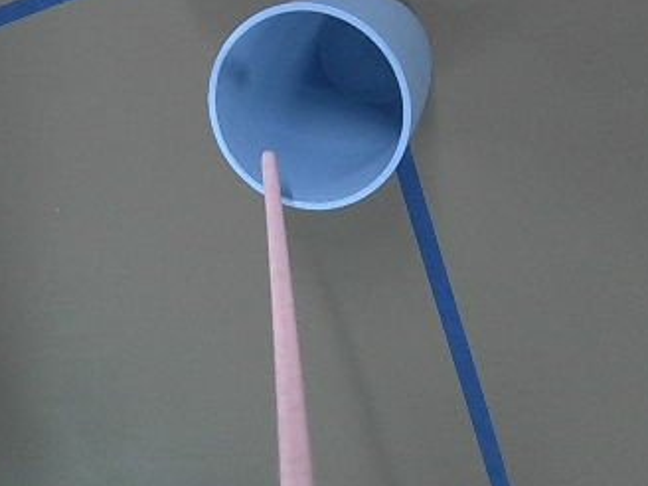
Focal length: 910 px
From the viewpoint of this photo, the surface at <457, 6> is 40.9 cm away.
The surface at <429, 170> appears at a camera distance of 44.3 cm.
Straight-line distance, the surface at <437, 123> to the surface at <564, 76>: 6.0 cm.
